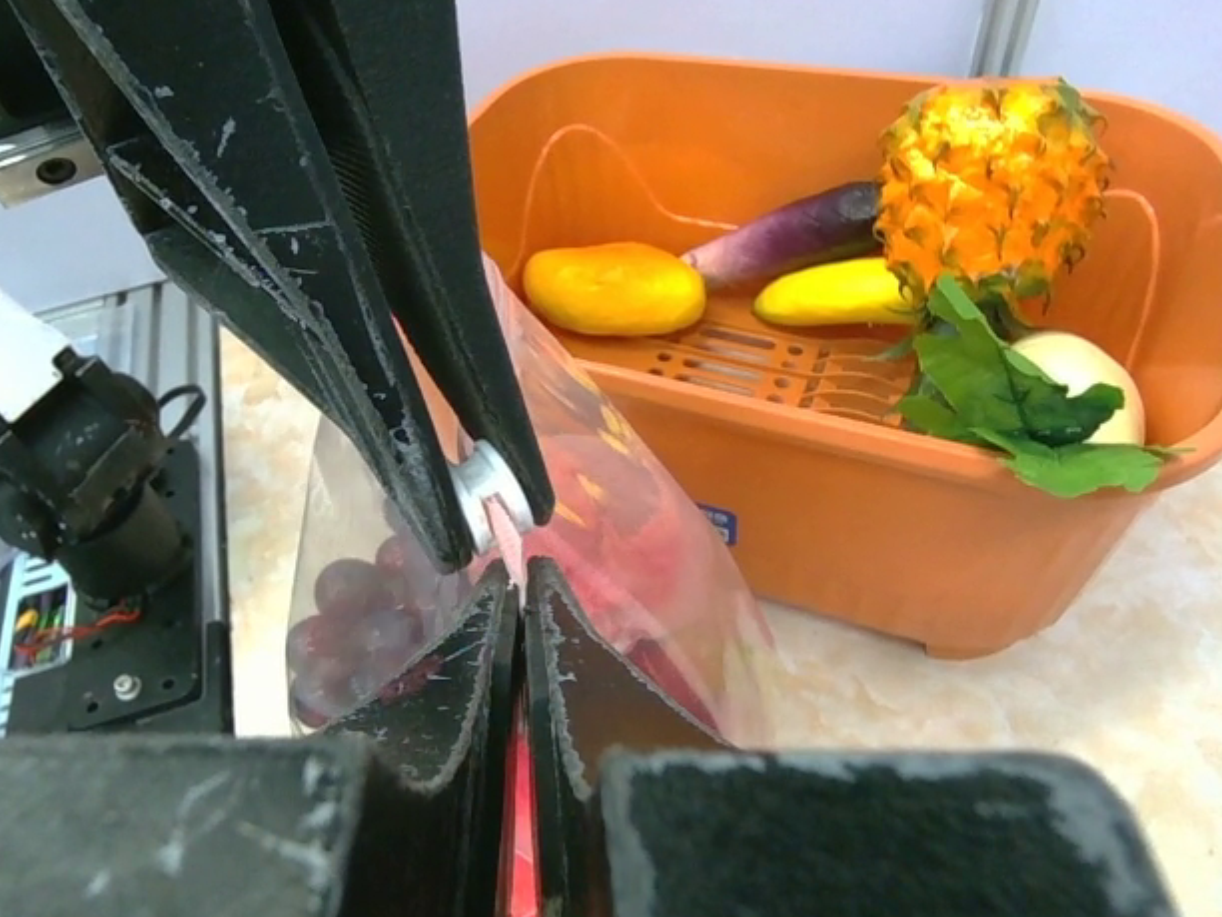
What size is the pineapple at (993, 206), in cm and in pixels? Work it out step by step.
True size ≈ 9.1 cm
Edge pixels: (991, 82), (995, 291)
Apparent size = √((995 - 991)² + (291 - 82)²) = 209 px
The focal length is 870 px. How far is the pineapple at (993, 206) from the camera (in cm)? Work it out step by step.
Distance = focal length · true size / apparent size = 870 · 9.1 / 209 = 37.9 cm
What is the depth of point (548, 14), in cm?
66.2
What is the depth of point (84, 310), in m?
0.716
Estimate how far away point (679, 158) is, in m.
0.560
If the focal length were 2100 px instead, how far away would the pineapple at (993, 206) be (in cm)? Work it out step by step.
Distance = focal length · true size / apparent size = 2100 · 9.1 / 209 = 91.4 cm
